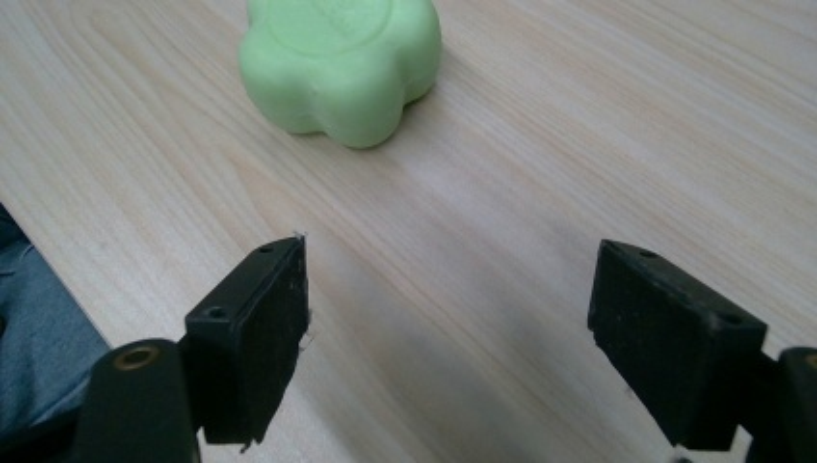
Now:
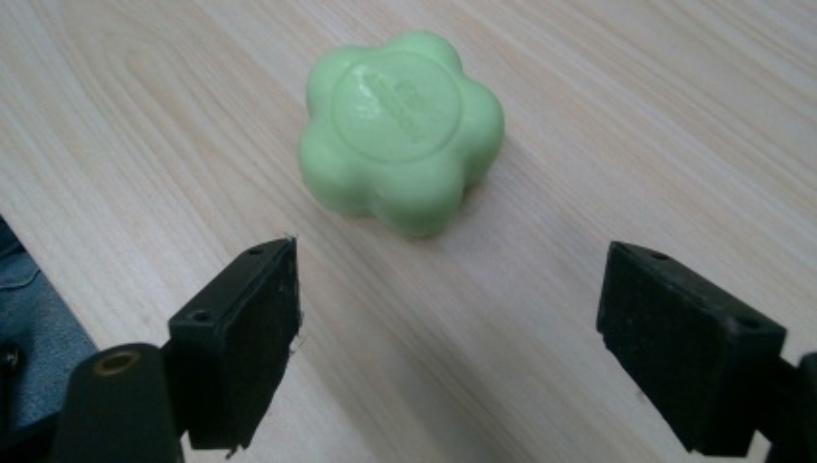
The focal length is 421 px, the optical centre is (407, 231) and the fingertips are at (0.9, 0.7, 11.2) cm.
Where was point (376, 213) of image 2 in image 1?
[320, 119]
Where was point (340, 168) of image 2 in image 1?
[275, 68]
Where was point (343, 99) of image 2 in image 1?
[278, 5]
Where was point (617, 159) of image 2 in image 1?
[567, 68]
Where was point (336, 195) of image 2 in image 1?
[277, 99]
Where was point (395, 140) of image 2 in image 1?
[327, 35]
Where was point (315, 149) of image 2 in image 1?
[251, 53]
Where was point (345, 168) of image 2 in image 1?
[281, 67]
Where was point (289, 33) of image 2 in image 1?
out of view
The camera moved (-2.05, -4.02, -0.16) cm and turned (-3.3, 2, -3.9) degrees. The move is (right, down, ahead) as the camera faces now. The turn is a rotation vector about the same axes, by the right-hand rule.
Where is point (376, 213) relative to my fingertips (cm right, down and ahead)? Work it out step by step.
In image 1: (320, 119)
Lens distortion: small
Without the rotation = (320, 119) rotated by (3.3, -2, 3.9) degrees = (312, 85)
Disparity in y = 85 − 213 = -128 px
Pixels from centre = 85 − 231 = -146 px
Depth = (focal length × move down − pixels from centre × move ahead) / disparity = (421 × (-4.02) − (-146) × (-0.16)) / (-128) = (-1692.42 − 23.36) / (-128) = -1715.78 / (-128) = 13.4 cm
Right of the camera = (x − centre x) × depth / focal length = (376 − 407) × 13.4 / 421 = -1.0 cm
Down from the camera = (y − centre y) × depth / focal length = (213 − 231) × 13.4 / 421 = -0.6 cm
From the fingertips = (right, down, depth) − fingertips = (-1.0, -0.6, 13.4) − (0.9, 0.7, 11.2) = (-1.9, -1.3, 2.2) cm
Would closing now pinch that exact spot? no
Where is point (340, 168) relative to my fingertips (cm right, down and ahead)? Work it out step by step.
In image 1: (275, 68)
Lens distortion: small
Without the rotation = (275, 68) rotated by (3.3, -2, 3.9) degrees = (268, 28)
Disparity in y = 28 − 168 = -140 px
Pixels from centre = 28 − 231 = -203 px
Depth = (focal length × move down − pixels from centre × move ahead) / disparity = (421 × (-4.02) − (-203) × (-0.16)) / (-140) = (-1692.42 − 32.48) / (-140) = -1724.9 / (-140) = 12.3 cm
Right of the camera = (x − centre x) × depth / focal length = (340 − 407) × 12.3 / 421 = -2.0 cm
Down from the camera = (y − centre y) × depth / focal length = (168 − 231) × 12.3 / 421 = -1.8 cm
From the fingertips = (right, down, depth) − fingertips = (-2.0, -1.8, 12.3) − (0.9, 0.7, 11.2) = (-2.9, -2.5, 1.1) cm
Would closing now pinch that exact spot? no
